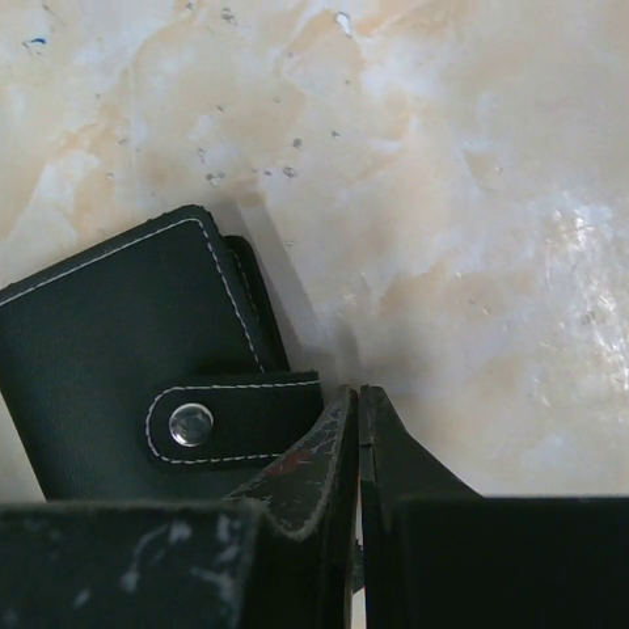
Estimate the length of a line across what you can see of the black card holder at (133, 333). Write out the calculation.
True size ≈ 7.7 cm
Edge pixels: (20, 434), (273, 317)
Size in pixels = sqrt((273 - 20)^2 + (434 - 317)^2) = 279 px
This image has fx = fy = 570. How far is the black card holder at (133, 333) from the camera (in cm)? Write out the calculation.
Distance from the camera = focal length * true size / size in pixels = 570 * 7.7 / 279 = 15.7 cm
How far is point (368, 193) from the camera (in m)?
0.147
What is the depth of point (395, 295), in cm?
14.9
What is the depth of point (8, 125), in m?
0.156
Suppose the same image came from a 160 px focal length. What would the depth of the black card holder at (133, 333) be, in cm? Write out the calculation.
Distance from the camera = focal length * true size / size in pixels = 160 * 7.7 / 279 = 4.4 cm
